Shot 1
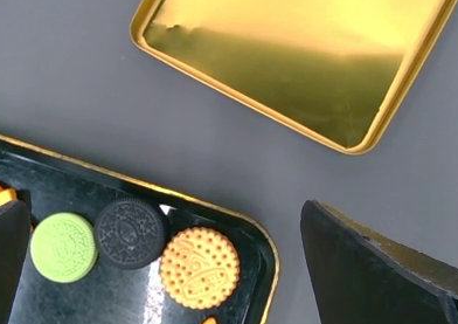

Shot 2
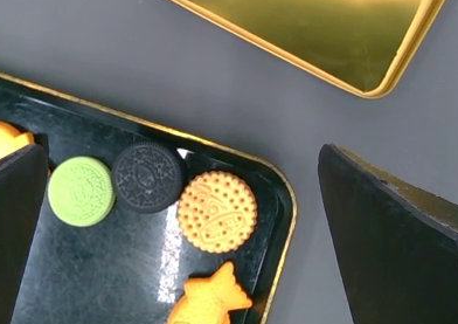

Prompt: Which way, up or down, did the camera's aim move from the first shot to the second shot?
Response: down

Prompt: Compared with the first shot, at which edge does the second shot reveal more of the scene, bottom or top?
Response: bottom

